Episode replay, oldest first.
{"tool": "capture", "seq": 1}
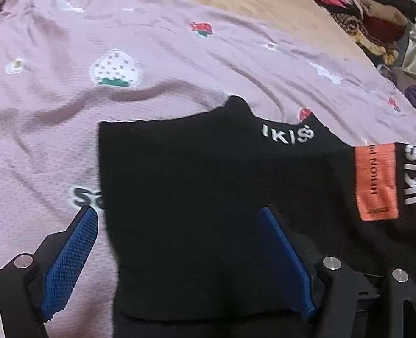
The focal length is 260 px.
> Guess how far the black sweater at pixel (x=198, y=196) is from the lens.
Around 21.9 cm.
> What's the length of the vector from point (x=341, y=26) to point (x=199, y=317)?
Around 171.4 cm.
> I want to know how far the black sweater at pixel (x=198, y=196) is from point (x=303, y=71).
Around 38.8 cm.
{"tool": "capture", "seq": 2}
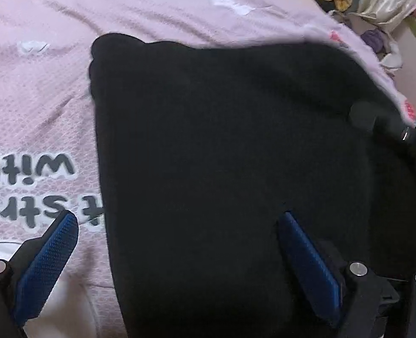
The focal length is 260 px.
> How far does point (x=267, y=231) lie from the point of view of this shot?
Around 12.3 cm.
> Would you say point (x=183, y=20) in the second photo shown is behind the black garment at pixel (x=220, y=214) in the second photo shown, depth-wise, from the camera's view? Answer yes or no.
Yes.
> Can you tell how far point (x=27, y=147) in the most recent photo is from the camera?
Around 14.6 cm.
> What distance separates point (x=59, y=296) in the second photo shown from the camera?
Around 11.8 cm.
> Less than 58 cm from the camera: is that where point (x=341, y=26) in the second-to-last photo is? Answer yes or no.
No.
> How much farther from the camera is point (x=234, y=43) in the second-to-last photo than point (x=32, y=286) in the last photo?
38.7 cm.
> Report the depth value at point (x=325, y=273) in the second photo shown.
Around 7.5 cm.
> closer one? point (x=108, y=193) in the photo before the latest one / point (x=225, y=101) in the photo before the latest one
Point (x=108, y=193) in the photo before the latest one.
